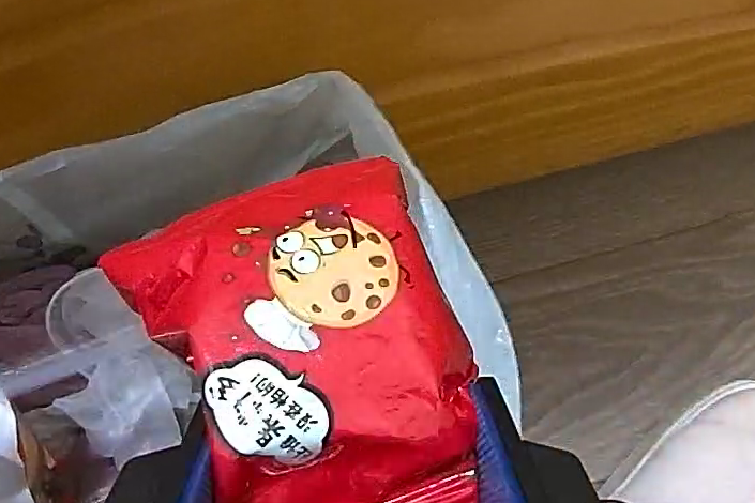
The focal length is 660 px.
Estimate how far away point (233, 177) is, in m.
0.255
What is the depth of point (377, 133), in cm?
21.2
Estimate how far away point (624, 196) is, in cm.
42.9
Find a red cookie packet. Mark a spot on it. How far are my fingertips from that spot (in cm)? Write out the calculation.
Where the fingertips would meet: at (357, 410), depth ≈ 12.9 cm
Red cookie packet: at (300, 294), depth ≈ 11.0 cm
Forward = object depth - fingertip depth = 11.0 - 12.9 = -1.9 cm
Right of the fingertips ≈ -1.0 cm
Down from the fingertips ≈ -2.5 cm
Distance = √(forward² + right² + down²) = √((-1.9)² + (-1.0)² + (-2.5)²) = 3.3 cm
